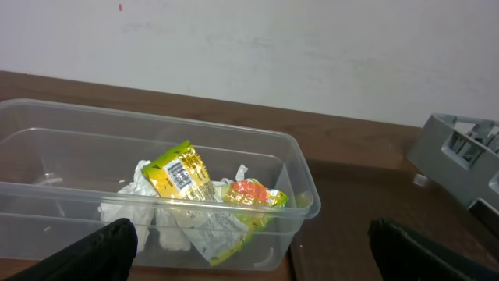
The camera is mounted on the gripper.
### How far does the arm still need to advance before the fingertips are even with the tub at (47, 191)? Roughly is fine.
Approx. 7 centimeters.

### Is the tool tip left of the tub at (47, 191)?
No

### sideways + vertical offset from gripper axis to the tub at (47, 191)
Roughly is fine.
14 centimeters to the left, 4 centimeters down.

